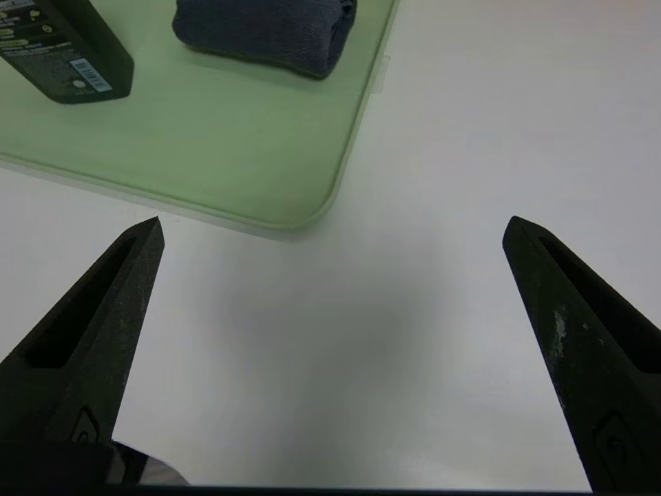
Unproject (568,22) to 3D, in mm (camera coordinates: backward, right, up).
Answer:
(-295, 150, 143)

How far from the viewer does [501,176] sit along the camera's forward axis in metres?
0.269

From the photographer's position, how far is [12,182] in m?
0.307

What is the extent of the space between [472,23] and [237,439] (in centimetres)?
29.8

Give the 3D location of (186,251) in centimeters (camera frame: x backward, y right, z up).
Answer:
(-27.6, -9.2, -0.2)

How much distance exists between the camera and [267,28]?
0.884ft

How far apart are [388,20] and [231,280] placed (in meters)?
0.205

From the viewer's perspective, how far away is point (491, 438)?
22.8 cm

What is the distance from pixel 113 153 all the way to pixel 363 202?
0.588 feet

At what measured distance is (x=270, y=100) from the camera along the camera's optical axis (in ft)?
0.983

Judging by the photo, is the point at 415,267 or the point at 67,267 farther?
the point at 67,267

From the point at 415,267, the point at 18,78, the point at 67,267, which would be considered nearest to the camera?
the point at 415,267

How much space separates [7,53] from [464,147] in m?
0.292

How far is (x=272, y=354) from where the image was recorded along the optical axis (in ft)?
0.825

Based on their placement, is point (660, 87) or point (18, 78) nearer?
point (660, 87)

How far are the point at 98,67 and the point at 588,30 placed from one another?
0.315 meters

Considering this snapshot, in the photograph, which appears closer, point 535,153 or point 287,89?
point 535,153

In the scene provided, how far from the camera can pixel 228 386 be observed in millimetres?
248

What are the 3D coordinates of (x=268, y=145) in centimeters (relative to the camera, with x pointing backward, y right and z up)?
(-29.0, -4.1, 6.7)

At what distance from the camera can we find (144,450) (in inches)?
9.56

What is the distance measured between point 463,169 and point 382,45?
0.103m

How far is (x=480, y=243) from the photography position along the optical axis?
0.258m

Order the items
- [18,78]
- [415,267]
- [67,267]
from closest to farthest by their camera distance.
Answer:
[415,267] → [67,267] → [18,78]
